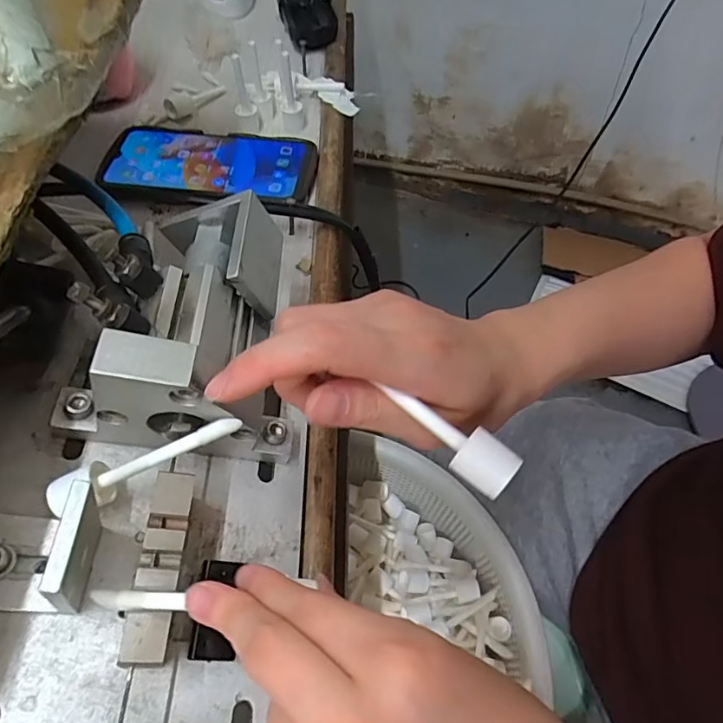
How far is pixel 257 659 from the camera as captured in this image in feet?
0.49

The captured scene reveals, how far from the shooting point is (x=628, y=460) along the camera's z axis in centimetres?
39.9

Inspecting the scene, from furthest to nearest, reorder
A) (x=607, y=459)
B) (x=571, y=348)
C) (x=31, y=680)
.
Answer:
(x=607, y=459) → (x=571, y=348) → (x=31, y=680)

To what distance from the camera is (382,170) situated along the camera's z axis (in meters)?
1.54

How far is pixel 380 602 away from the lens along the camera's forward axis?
1.390 ft

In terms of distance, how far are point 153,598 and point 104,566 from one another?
4.1 centimetres

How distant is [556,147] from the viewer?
131.2 cm

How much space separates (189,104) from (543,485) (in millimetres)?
455

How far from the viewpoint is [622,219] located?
139.9 cm

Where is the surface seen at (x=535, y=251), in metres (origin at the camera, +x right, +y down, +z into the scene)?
(0.454, -0.286, 1.334)

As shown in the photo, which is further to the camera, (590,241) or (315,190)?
(590,241)

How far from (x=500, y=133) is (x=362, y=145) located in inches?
16.01

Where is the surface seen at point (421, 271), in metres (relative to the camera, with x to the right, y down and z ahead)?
(0.175, -0.261, 1.485)

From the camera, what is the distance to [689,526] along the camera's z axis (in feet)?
1.06

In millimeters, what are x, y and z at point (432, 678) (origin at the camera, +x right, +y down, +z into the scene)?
(18, 80, 129)

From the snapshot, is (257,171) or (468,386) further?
(257,171)

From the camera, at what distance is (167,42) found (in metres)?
0.53

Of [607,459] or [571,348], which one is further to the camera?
[607,459]

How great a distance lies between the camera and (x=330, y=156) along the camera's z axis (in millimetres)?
426

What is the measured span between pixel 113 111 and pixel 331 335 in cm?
44.1

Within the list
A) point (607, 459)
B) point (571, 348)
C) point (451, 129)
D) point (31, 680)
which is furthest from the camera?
point (451, 129)

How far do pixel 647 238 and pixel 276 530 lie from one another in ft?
4.83
